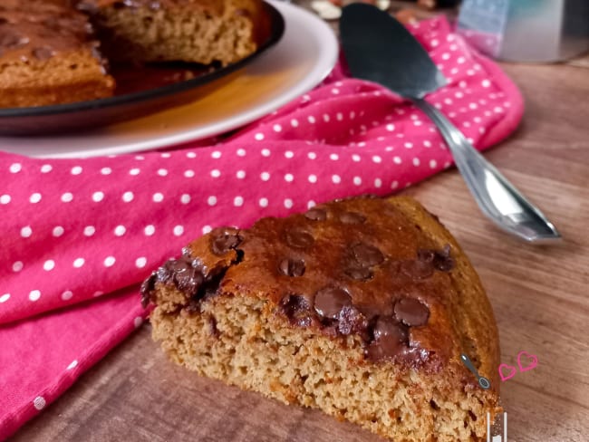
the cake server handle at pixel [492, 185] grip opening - 1.8 cm
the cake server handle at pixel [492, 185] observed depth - 48.2 cm
